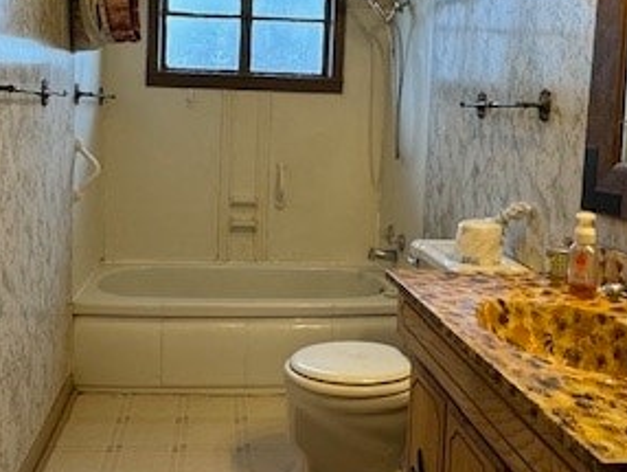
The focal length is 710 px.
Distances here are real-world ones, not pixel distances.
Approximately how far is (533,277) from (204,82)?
7.84 feet

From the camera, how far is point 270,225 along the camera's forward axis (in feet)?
13.2

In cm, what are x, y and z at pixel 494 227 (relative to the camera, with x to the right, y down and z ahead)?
(51, -3, 208)

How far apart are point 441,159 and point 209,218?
57.9 inches

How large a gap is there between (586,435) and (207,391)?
2422 millimetres

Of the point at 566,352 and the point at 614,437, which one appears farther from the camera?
the point at 566,352

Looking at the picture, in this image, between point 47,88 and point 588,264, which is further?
point 47,88

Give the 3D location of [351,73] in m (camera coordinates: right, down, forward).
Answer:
(0.21, -0.91, 3.93)

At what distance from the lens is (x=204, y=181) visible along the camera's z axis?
390 cm

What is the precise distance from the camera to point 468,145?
273cm

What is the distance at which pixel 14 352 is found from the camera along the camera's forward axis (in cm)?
214

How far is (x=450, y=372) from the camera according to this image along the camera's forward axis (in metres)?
1.54

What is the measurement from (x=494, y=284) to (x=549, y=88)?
640 millimetres

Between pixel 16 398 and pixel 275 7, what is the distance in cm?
251

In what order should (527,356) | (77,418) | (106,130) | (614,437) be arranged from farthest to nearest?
(106,130) > (77,418) > (527,356) > (614,437)

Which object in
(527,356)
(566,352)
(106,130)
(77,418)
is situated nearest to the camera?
(527,356)

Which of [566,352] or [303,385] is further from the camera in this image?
[303,385]

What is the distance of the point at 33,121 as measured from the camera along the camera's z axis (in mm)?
2218

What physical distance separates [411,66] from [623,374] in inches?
89.8

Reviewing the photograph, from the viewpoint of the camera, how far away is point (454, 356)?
59.2 inches

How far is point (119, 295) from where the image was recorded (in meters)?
3.49

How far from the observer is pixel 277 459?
2701mm

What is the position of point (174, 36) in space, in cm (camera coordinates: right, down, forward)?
(-76, -109, 377)
